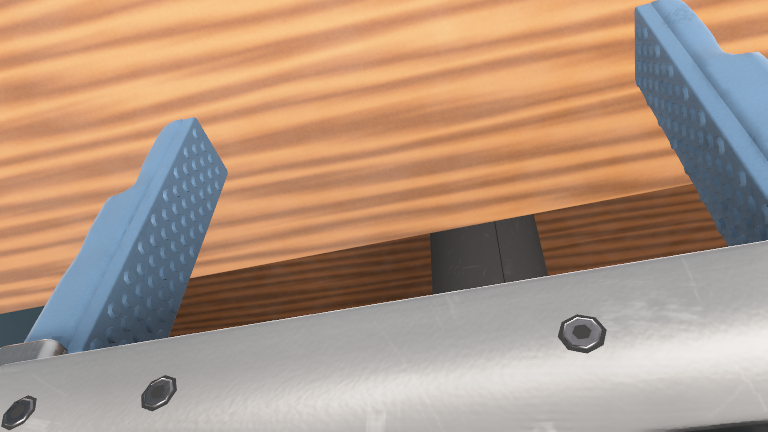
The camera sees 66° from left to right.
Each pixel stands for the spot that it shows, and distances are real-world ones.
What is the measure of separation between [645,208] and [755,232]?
1466 mm

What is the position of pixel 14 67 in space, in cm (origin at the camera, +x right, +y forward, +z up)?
(-24.0, 38.3, 9.7)

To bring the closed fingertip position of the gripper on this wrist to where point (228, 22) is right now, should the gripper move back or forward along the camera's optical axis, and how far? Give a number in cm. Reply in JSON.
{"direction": "forward", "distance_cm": 20.7}

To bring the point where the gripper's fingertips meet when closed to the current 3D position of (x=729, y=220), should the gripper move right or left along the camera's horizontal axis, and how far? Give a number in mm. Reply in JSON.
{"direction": "right", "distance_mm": 53}

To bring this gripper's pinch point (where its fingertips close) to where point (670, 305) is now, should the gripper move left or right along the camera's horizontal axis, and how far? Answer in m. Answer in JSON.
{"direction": "right", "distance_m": 0.024}

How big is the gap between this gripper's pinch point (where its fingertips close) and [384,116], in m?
0.25

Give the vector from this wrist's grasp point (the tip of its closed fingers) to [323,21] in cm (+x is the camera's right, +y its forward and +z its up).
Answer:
(-4.3, 20.5, 8.8)

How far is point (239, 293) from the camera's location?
5.560 ft

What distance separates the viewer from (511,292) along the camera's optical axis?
0.223 ft

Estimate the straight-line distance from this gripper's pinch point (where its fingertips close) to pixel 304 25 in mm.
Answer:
230

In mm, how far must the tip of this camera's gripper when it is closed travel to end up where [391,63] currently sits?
232

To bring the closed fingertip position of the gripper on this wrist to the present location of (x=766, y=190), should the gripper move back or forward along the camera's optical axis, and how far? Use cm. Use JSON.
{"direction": "back", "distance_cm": 6.7}

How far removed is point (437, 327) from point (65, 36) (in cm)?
38.4

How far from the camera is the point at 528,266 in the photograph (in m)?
0.80

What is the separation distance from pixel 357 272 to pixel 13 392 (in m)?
1.55

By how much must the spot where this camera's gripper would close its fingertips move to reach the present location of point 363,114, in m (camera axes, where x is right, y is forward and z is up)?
(-0.020, 0.249, 0.039)

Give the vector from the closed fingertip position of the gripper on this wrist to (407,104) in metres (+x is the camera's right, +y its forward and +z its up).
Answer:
(0.010, 0.243, 0.044)

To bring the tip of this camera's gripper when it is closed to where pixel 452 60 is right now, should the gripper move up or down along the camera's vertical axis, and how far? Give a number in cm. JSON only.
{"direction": "up", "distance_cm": 6.8}

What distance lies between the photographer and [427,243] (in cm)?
153.6

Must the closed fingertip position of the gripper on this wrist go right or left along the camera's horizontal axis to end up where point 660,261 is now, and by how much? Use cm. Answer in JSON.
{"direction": "right", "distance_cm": 2.5}
